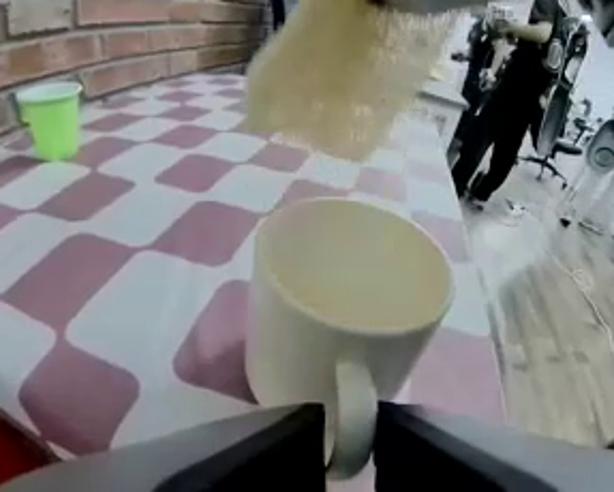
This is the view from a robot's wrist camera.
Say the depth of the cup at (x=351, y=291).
Close to 168mm.
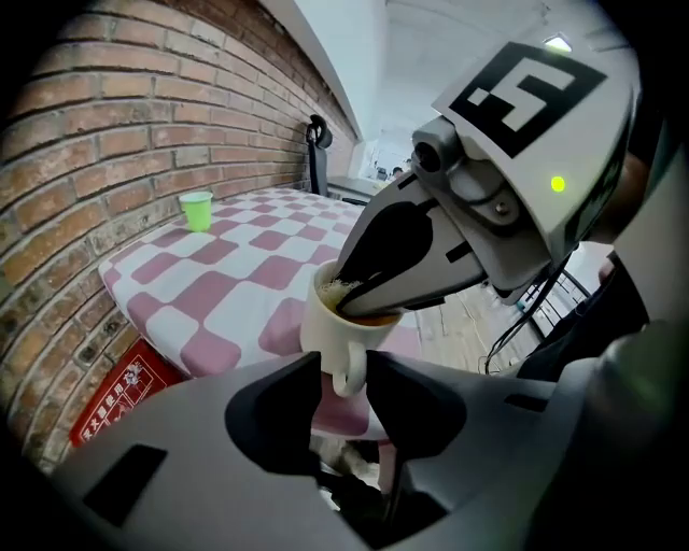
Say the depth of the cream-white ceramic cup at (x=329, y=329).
Close to 111mm.
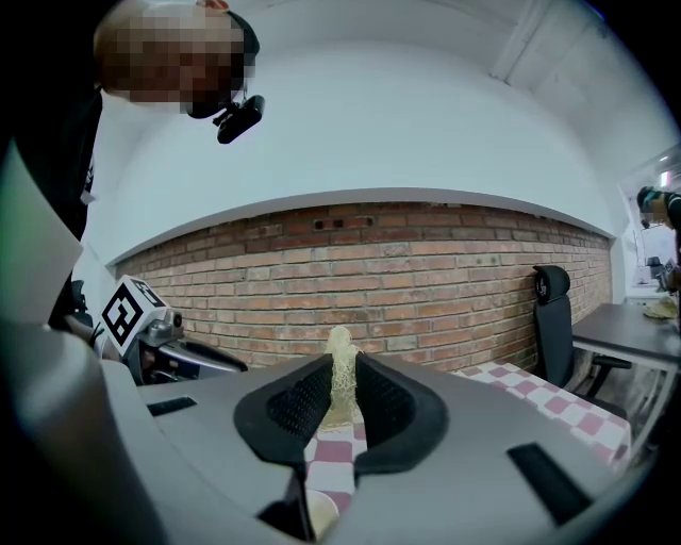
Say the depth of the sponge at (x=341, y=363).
Close to 108mm.
